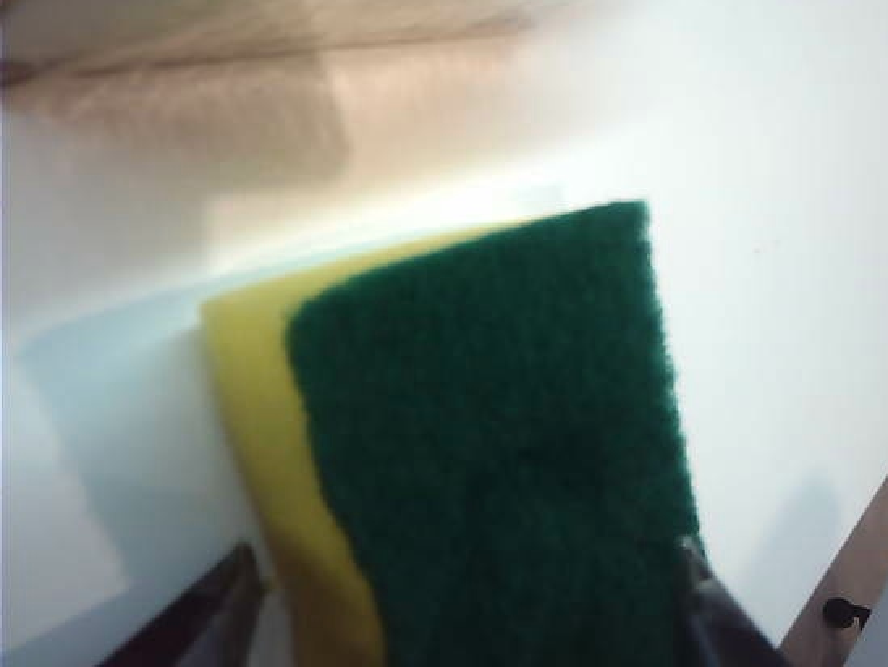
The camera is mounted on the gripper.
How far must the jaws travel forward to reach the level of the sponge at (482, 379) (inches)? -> That'd be 0.5in.
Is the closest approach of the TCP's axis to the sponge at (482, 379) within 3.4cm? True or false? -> True.
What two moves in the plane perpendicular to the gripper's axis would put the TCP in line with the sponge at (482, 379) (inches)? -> You'd move 0.1in to the right and 0.9in up.
